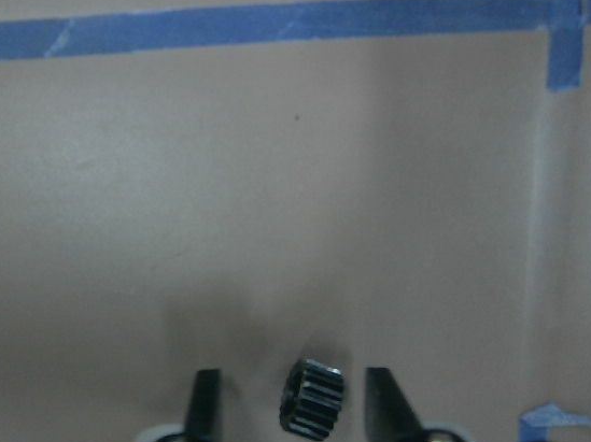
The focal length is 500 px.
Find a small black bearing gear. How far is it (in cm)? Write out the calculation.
Location: (312, 399)
Edges: (299, 436), (324, 365)
Size in pixels = √((324 − 299)² + (436 − 365)²) = 75 px
Actual size ≈ 2.2 cm
Depth = focal length × actual size / size in pixels = 500 × 2.2 / 75 = 14.7 cm
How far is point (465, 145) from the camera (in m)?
0.15
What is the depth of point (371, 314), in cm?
15.7
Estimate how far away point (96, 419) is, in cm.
16.2
